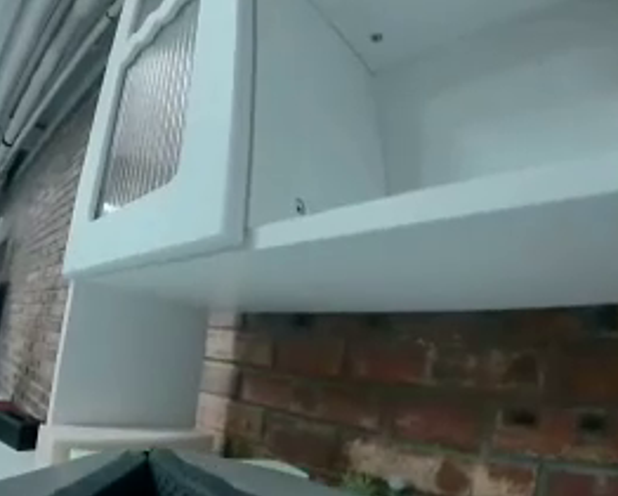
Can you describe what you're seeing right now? I'm looking up at a white wall cabinet with an open door that has a textured glass panel, mounted in front of a brick wall, with the dark tips of a gripper at the bottom of the view.
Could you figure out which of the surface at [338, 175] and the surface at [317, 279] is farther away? Looks like the surface at [338, 175].
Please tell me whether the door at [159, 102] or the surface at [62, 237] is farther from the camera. Probably the surface at [62, 237].
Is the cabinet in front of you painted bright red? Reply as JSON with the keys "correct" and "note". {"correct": false, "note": "The cabinet is white, not bright red."}
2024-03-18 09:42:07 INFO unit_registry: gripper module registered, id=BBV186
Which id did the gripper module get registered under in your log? The gripper module was registered under the id BBV186.
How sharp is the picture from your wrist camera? Somewhat blurry and low-resolution
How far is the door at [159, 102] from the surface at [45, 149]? Approximately 230.4 centimetres.
